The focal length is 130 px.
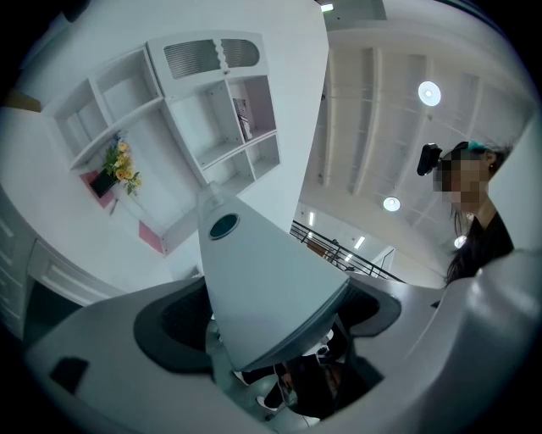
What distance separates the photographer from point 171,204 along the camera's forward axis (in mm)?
813

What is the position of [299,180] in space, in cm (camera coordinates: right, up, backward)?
(45.4, 59.2, -205.4)

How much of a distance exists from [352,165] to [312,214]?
9.287 feet

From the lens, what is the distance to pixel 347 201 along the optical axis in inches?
211.83

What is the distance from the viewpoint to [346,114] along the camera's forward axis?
347.9 centimetres

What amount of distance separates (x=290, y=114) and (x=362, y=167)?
14.806 ft

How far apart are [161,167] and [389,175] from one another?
5.997 meters

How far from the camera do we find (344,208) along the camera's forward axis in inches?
208.63

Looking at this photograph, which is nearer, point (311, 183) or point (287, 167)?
point (287, 167)

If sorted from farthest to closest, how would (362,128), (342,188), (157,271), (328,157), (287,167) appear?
(342,188)
(328,157)
(362,128)
(287,167)
(157,271)

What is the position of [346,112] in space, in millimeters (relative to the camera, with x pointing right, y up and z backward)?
(2650, 3670, -3416)

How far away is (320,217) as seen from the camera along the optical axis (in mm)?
5849

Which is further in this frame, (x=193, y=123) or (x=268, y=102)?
(x=268, y=102)

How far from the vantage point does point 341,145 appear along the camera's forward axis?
436.7 cm

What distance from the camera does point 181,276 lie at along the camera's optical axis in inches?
43.24

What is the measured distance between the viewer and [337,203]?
5.486 m

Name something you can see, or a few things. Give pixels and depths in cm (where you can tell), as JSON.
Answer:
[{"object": "shelf", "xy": [204, 127], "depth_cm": 74.5}, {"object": "board", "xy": [262, 279]}]

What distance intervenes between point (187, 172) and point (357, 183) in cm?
591.8
